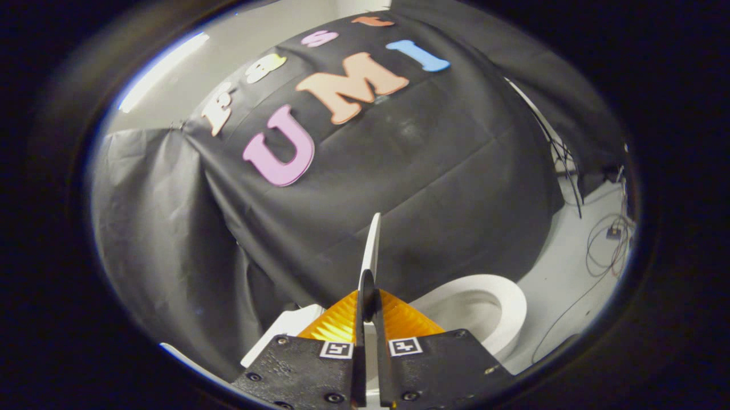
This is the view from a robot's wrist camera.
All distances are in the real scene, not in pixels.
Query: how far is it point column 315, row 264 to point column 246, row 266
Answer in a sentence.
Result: That's roughly 11.6 inches.
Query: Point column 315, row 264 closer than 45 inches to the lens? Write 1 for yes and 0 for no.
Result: 1
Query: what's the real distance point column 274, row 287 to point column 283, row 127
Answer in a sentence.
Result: I'd say 28.6 inches.
